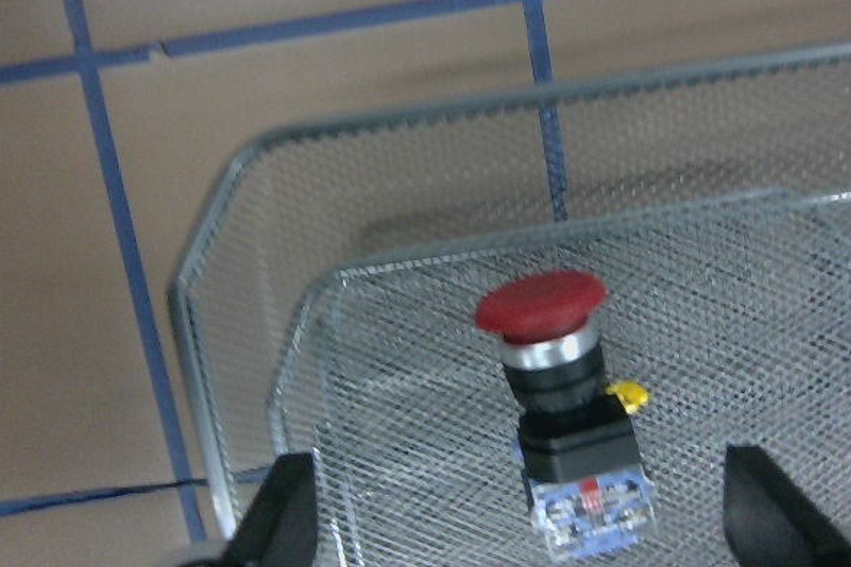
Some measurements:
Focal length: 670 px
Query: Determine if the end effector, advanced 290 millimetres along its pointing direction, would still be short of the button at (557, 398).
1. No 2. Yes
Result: 1
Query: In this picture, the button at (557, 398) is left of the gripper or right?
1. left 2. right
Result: 2
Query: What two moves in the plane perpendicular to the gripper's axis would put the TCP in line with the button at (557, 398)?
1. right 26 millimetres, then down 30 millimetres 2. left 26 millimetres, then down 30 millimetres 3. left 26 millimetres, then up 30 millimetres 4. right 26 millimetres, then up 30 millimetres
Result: 1
